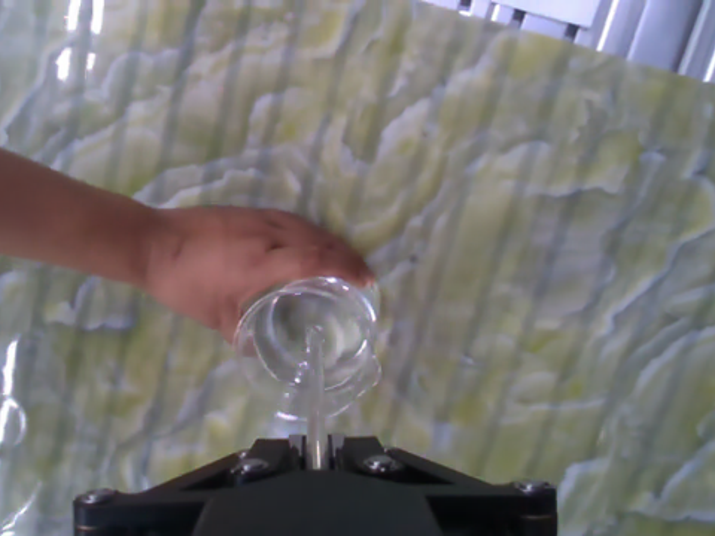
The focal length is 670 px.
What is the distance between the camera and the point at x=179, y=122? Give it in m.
0.541 m
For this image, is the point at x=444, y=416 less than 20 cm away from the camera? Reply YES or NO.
NO
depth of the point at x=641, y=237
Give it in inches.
20.8 in
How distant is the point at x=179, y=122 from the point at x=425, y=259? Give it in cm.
22.8 cm
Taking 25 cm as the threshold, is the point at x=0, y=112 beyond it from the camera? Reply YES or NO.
YES
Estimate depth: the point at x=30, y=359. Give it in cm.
59.5 cm
